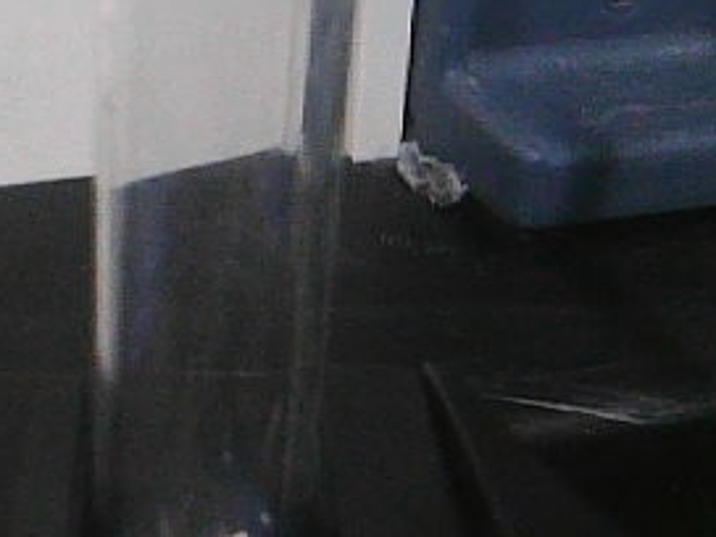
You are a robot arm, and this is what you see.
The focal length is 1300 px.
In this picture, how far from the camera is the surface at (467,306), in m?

0.517 m

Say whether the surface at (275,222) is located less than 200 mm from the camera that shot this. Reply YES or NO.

YES

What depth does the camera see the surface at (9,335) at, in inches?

18.8 in

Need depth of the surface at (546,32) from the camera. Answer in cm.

59.8 cm

